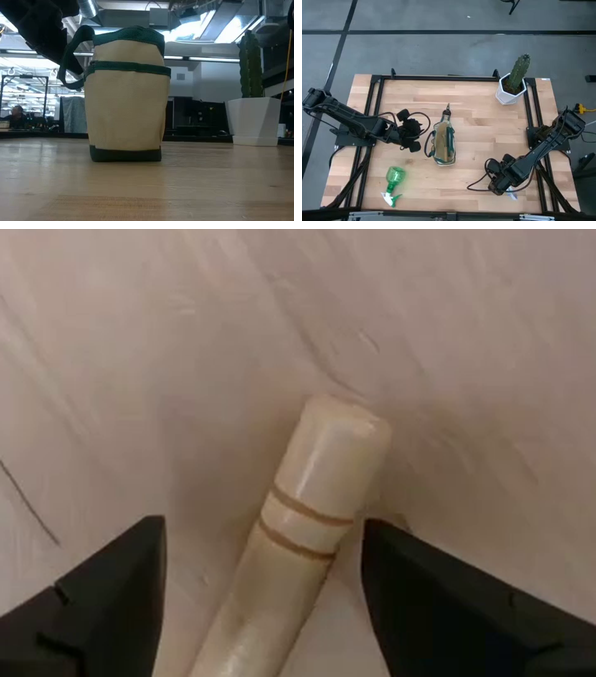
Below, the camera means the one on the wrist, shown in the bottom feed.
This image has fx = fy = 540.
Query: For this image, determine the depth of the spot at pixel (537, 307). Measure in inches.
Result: 4.2 in
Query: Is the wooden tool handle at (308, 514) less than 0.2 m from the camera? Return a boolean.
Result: true
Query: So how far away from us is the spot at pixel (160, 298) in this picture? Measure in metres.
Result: 0.100 m
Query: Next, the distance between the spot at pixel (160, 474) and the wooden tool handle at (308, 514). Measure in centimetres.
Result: 3.1 cm
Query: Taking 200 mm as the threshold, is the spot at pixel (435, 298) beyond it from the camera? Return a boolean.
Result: false
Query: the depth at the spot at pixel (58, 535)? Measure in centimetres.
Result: 10.7 cm
